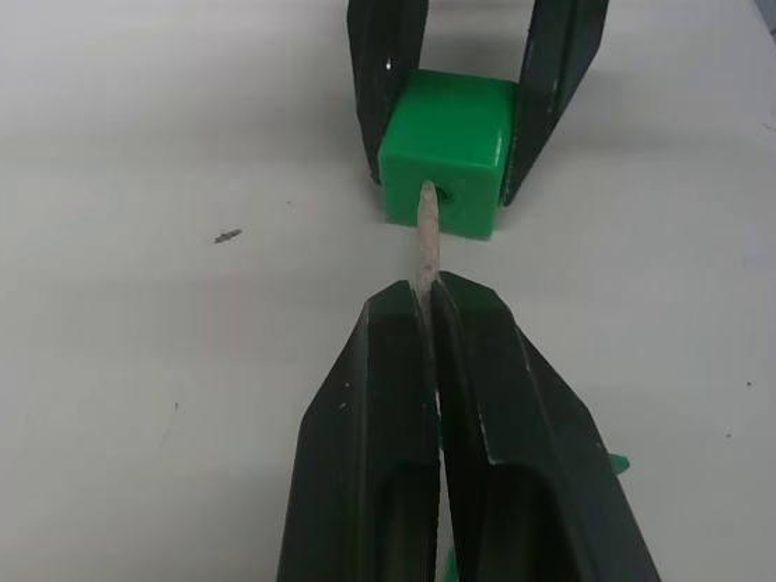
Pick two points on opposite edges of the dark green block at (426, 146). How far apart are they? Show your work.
Physical size ≈ 2.9 cm
Edges: (382, 138), (507, 163)
Size in pixels = √((507 − 382)² + (163 − 138)²) = 127 px
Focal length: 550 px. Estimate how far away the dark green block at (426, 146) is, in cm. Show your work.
Depth = focal length × physical size / size in pixels = 550 × 2.9 / 127 = 12.6 cm
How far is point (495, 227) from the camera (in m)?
0.142
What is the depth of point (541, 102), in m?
0.122
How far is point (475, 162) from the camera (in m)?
0.121
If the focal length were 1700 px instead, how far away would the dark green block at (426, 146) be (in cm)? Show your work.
Depth = focal length × physical size / size in pixels = 1700 × 2.9 / 127 = 38.8 cm
